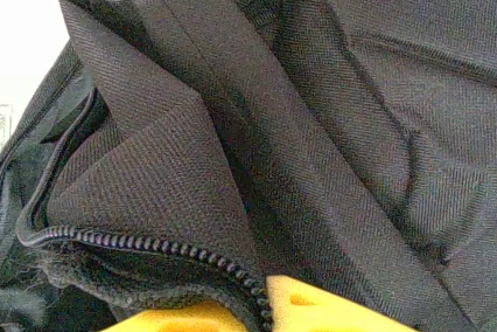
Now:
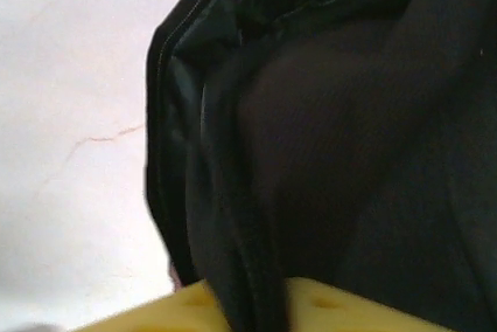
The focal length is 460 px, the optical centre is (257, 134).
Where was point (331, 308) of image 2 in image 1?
on the gripper
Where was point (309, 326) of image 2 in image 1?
on the gripper
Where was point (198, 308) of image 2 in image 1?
on the gripper
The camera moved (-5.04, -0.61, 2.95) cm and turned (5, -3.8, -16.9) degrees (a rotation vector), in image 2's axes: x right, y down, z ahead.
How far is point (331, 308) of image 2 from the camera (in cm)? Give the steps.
Match in image 1: it moves with the camera, so can't triangulate
Depth by eye ≈ 7.7 cm
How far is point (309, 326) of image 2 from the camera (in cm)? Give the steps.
Match in image 1: it moves with the camera, so can't triangulate
Depth by eye ≈ 7.0 cm
